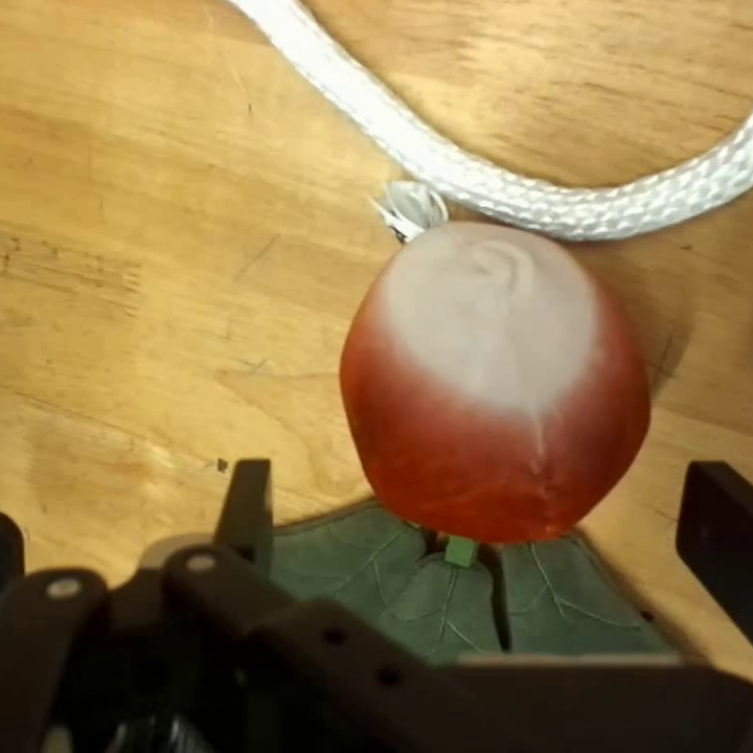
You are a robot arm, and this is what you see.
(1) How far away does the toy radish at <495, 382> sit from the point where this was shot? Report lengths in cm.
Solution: Its depth is about 17.4cm.
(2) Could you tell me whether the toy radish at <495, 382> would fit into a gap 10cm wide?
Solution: yes
